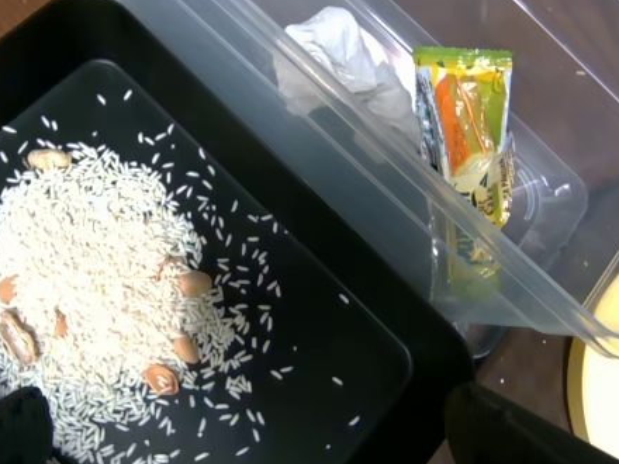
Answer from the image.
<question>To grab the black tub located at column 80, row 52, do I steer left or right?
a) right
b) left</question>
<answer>b) left</answer>
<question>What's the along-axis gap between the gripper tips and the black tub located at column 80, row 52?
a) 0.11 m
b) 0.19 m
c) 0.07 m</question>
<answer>b) 0.19 m</answer>
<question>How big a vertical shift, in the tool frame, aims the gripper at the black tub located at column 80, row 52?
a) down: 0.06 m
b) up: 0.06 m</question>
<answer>b) up: 0.06 m</answer>
